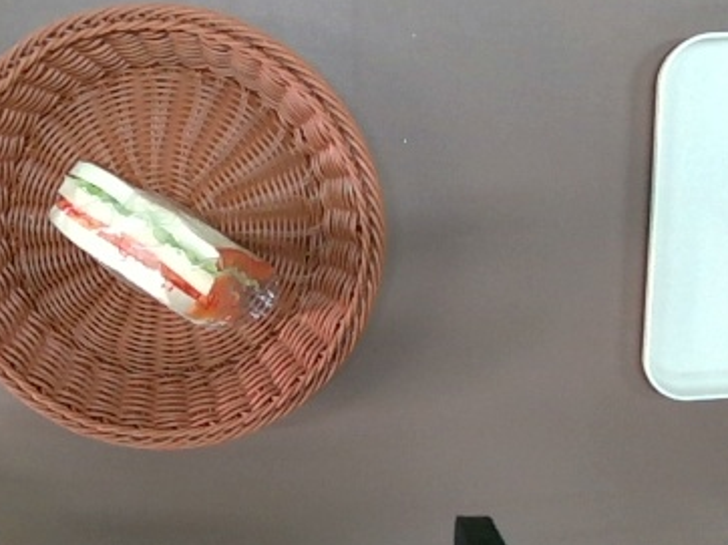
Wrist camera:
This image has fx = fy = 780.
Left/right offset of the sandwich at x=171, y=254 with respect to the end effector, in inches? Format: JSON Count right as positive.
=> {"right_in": -1.9}
